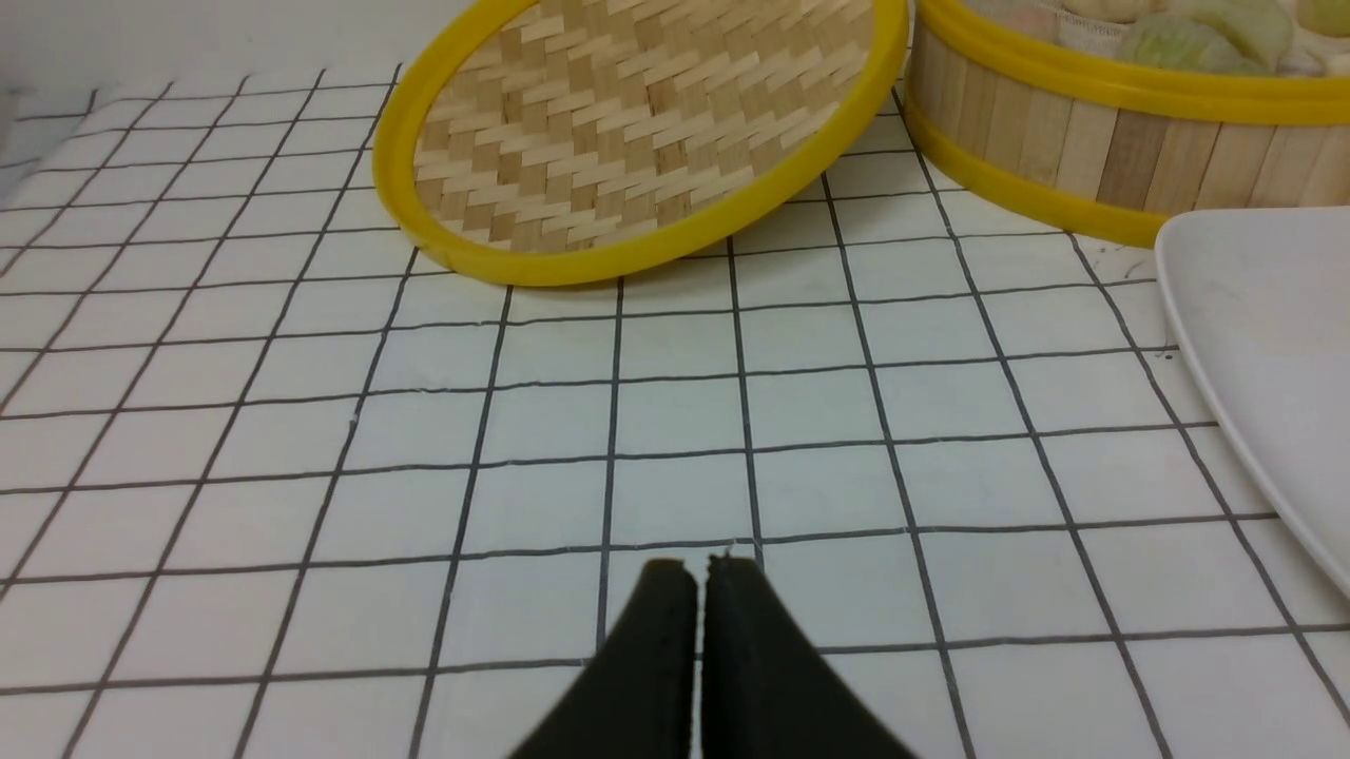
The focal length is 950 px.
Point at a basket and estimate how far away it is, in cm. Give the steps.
Position in the image: (1099, 143)
Endpoints: (1106, 238), (1140, 68)
Size in the image = sqrt((1140 - 1106)**2 + (238 - 68)**2) = 173 px
Real size ~ 7.0 cm
Distance from the camera = focal length * real size / size in the image = 950 * 7.0 / 173 = 38.4 cm
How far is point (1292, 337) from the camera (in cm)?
33.8
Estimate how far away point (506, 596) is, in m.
0.28
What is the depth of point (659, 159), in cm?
44.1
